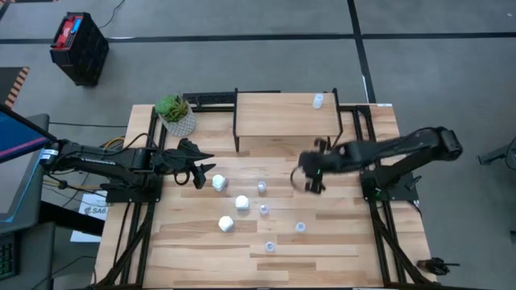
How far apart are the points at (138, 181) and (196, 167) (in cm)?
23.0
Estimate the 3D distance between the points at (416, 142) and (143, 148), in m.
0.753
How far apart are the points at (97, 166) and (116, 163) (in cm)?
13.8
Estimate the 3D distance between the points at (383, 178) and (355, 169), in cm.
27.8
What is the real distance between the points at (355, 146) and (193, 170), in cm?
50.3
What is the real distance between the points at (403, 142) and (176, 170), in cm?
65.5
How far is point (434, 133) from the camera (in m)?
0.648
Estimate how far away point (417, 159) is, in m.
0.773
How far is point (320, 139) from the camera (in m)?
0.837
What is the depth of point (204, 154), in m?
0.910
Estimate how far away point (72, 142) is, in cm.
71.8
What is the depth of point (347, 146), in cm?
68.7
